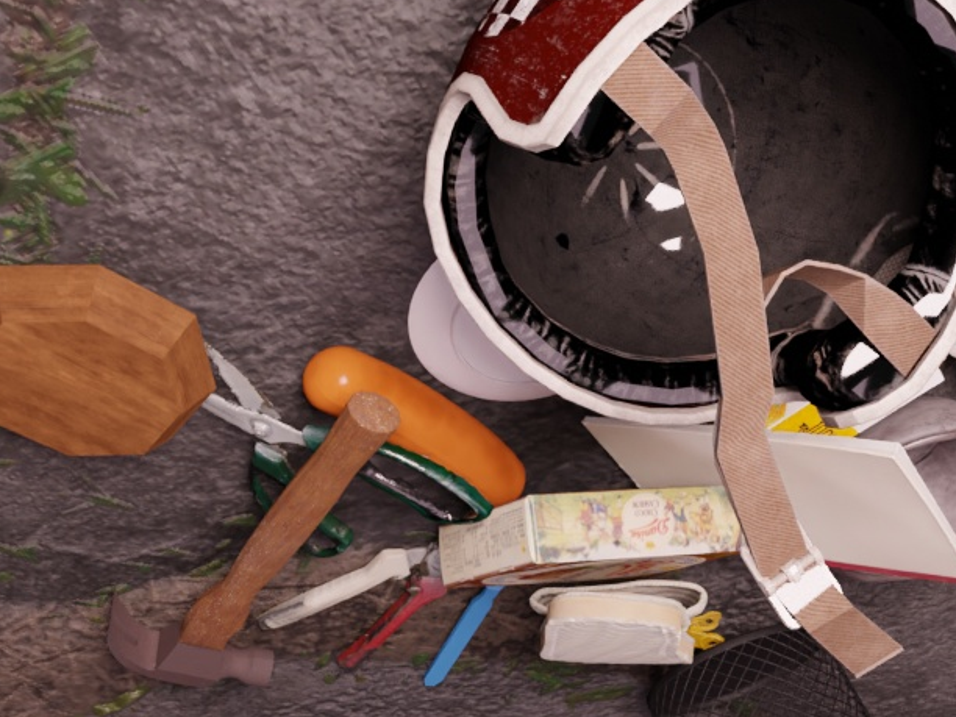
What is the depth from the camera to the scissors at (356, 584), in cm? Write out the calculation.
Edges: (271, 628), (433, 544)
Physical size across the view: about 12.1 cm
Size in pixels = sqrt((433 - 271)^2 + (628 - 544)^2) = 182 px
Focal length: about 1430 px
Distance = focal length * physical size / size in pixels = 1430 * 12.1 / 182 = 95.1 cm
